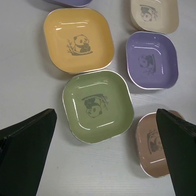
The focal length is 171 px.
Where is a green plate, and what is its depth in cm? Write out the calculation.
Pixel: (98, 91)
Opposite edges: (89, 72), (106, 139)
Apparent size = √((106 - 89)² + (139 - 72)²) = 69 px
Physical size ≈ 14.7 cm
Depth = focal length · physical size / apparent size = 171 · 14.7 / 69 = 36.4 cm
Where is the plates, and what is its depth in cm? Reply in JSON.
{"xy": [98, 106], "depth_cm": 38.2}
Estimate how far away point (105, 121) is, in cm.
38.2
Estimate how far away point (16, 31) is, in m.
0.349
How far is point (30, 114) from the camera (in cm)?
33.6
